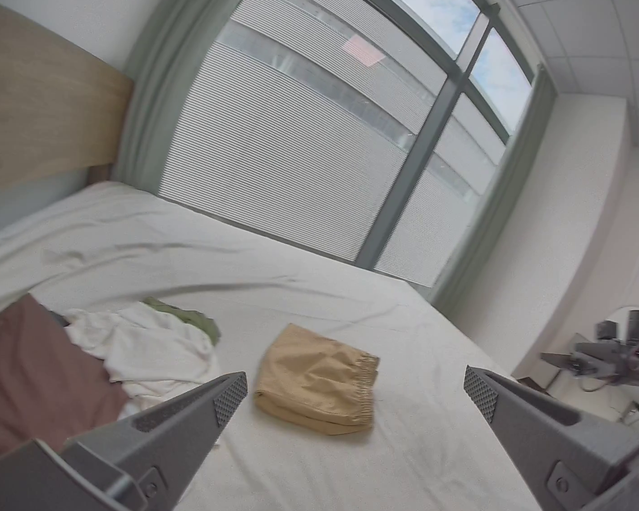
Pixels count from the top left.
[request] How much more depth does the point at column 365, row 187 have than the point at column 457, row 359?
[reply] Roughly 68 cm farther from the camera.
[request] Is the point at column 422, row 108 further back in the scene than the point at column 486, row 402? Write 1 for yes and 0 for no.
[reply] 1
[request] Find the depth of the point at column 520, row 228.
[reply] It's 158 cm away.
